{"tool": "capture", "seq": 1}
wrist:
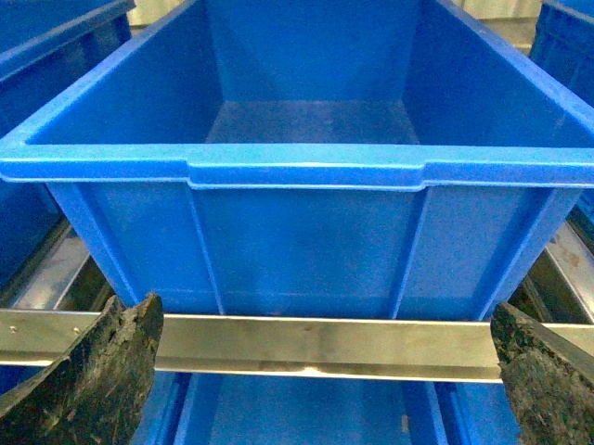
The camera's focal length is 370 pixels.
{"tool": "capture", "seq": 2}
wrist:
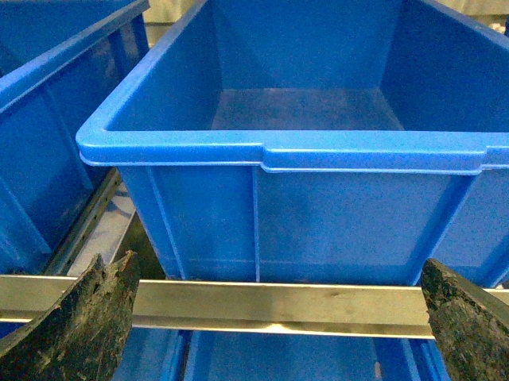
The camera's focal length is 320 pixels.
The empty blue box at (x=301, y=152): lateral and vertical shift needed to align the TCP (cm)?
1.6 cm to the right, 0.7 cm up.
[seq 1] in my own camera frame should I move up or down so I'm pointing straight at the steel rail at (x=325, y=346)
Down.
